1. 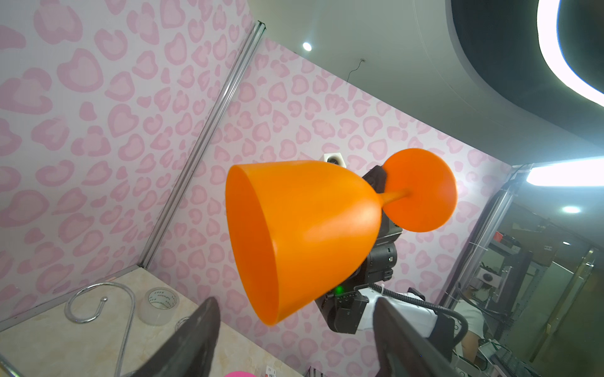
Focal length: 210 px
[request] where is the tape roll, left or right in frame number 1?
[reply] Left
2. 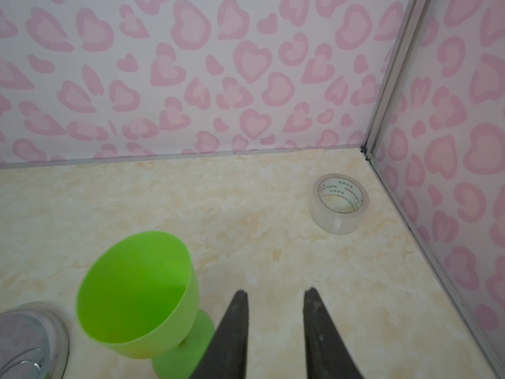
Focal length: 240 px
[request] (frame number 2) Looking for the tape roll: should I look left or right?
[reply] Right
